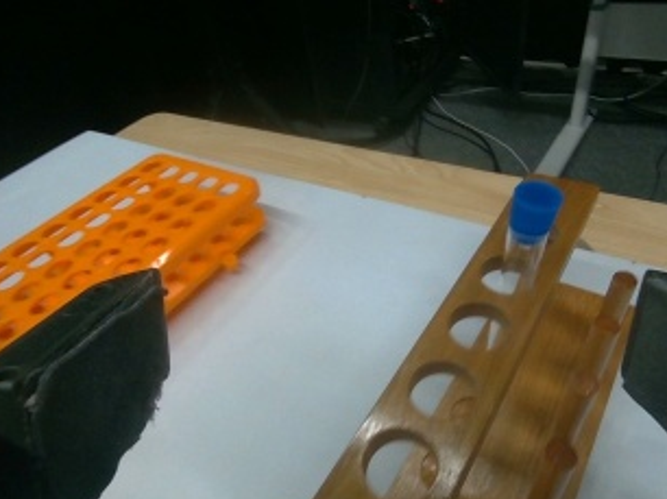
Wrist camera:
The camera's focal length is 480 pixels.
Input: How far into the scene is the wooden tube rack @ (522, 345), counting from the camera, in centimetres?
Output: 16.8 centimetres
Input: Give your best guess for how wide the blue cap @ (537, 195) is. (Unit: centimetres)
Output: 1.4 centimetres
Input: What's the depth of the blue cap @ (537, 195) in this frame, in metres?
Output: 0.163 metres
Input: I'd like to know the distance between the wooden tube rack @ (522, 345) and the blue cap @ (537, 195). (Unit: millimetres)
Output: 53 millimetres
